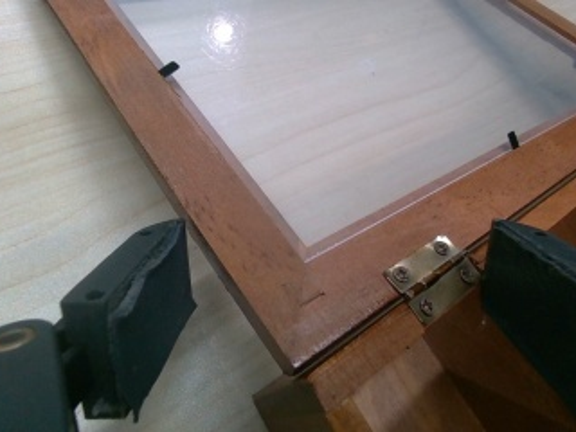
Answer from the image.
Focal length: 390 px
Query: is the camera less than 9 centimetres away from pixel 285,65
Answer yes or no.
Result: no
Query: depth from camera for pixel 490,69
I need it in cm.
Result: That's 24.7 centimetres.
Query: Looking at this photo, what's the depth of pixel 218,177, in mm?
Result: Maybe 92 millimetres.
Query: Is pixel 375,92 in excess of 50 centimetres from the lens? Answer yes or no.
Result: no
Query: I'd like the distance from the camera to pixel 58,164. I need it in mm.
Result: Roughly 135 millimetres.
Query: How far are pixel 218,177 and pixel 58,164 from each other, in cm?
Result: Looks like 7.6 centimetres.
